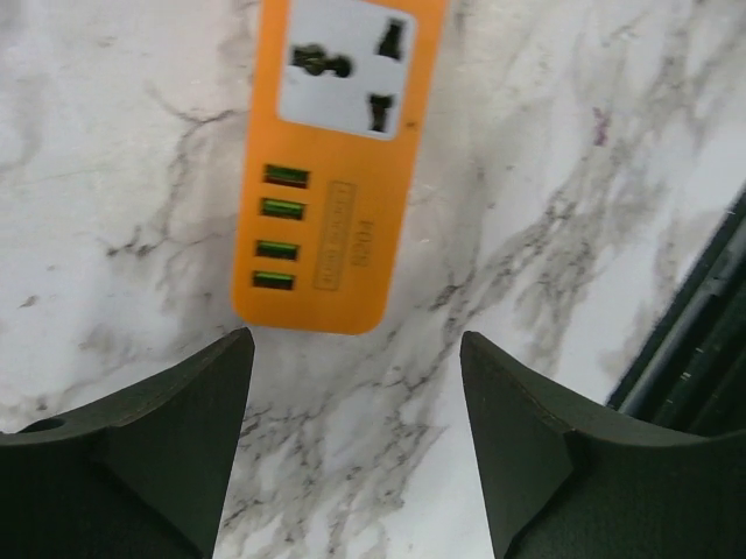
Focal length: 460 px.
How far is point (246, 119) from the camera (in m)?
0.152
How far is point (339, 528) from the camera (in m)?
0.211
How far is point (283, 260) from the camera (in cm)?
13.7
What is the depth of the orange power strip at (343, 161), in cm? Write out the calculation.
Physical span ~ 4.8 cm
Opposite edges: (247, 150), (413, 169)
Span in pixels = sqrt((413 - 247)**2 + (169 - 150)**2) = 167 px
Distance from the camera = focal length * physical span / span in pixels = 460 * 4.8 / 167 = 13.2 cm
